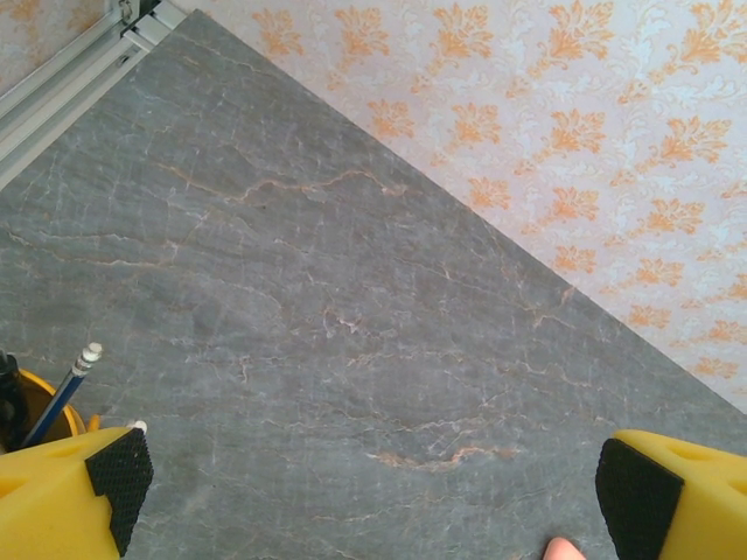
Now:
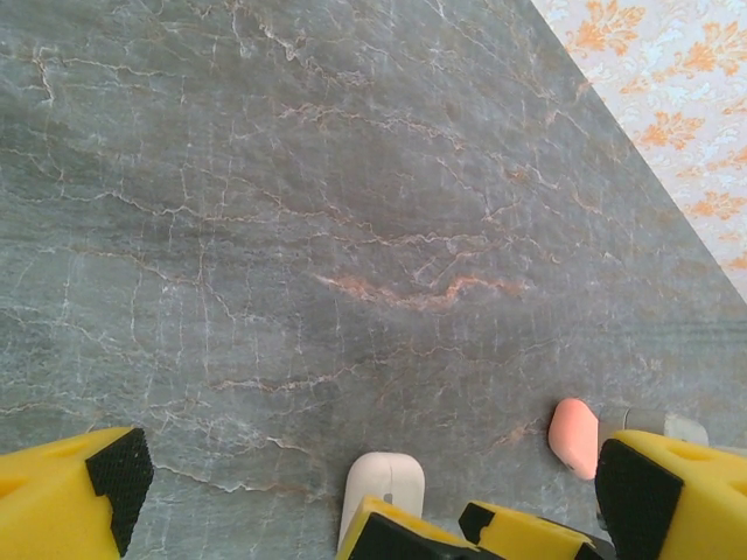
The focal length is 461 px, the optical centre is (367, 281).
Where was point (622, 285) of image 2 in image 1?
hidden
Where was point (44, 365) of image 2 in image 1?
[237, 506]
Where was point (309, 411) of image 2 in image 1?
[361, 535]
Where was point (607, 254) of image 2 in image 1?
[598, 418]
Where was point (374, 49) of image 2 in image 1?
[402, 312]
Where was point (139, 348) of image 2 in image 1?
[276, 497]
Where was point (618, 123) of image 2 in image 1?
[605, 310]
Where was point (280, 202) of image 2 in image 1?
[346, 413]
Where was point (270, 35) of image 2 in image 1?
[342, 322]
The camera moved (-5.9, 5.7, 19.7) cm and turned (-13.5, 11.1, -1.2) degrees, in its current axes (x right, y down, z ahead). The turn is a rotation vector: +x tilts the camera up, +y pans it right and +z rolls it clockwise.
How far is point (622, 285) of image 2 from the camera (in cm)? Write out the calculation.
In image 1: hidden, so can't triangulate
Depth by eye: about 43.9 cm
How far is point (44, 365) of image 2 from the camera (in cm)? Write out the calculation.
In image 1: (237, 506)
Lens distortion: small
Corrected for the turn = (237, 506) rotated by (13.5, -11.1, 1.2) degrees = (145, 391)
Shift in x = 145 - 44 = 101 px
Pixels from centre = 145 - 367 = -222 px
Depth = (focal length * move right - pixels from centre * move ahead) / shift = (461 * (-5.9) - (-222) * 19.7) / 101 = (-2719.9 - (-4373.4)) / 101 = 1653.5 / 101 = 16.4 cm
